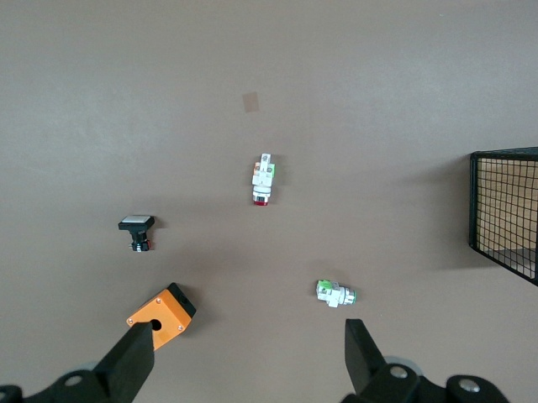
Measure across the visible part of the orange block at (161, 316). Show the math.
True size ≈ 7.3 cm
Endpoints: (149, 300), (176, 335)
Apparent size = sqrt((176 - 149)^2 + (335 - 300)^2) = 44 px
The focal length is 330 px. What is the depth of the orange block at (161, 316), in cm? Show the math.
Depth = focal length * true size / apparent size = 330 * 7.3 / 44 = 54.8 cm
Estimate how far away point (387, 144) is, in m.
0.52
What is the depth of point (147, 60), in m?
0.53
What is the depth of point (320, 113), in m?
0.52
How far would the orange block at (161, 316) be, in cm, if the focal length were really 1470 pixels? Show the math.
Depth = focal length * true size / apparent size = 1470 * 7.3 / 44 = 243.9 cm
